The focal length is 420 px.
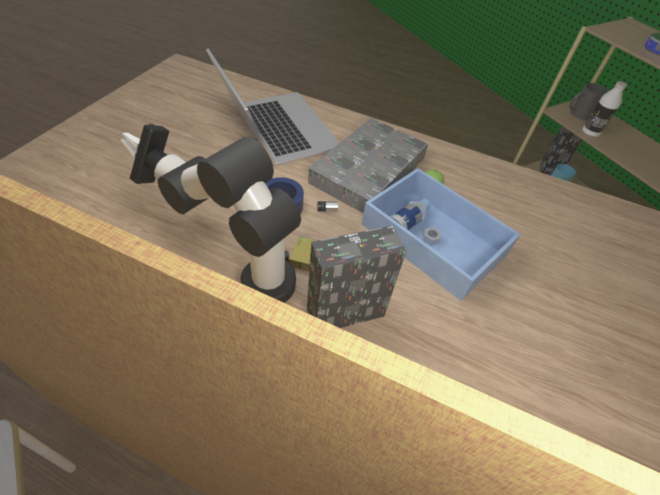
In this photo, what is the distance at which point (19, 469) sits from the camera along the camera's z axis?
1083mm

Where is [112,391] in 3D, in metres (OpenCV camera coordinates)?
(-0.432, 0.286, 0.842)

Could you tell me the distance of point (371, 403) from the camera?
343mm

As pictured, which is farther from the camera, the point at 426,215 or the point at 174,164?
the point at 426,215

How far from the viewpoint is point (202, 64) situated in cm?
149.3

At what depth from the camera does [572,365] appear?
0.846 meters

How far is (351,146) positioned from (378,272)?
0.532m

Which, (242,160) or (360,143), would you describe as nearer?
(242,160)

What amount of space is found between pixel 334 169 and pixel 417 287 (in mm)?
377

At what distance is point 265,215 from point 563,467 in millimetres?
546

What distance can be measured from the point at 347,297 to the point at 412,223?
0.324 m

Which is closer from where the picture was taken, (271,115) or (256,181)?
(256,181)

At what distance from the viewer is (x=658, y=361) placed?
0.866m

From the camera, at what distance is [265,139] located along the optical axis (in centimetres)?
122.4

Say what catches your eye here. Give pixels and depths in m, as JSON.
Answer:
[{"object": "battery", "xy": [327, 206], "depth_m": 1.051}, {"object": "bottle", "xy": [412, 214], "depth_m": 1.012}, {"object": "box", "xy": [366, 163], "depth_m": 1.122}, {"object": "laptop", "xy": [283, 124], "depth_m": 1.277}]

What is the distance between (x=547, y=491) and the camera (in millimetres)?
316

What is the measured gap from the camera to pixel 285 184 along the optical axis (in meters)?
1.065

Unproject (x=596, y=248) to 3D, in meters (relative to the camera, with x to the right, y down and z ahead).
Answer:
(0.666, 0.003, 1.061)
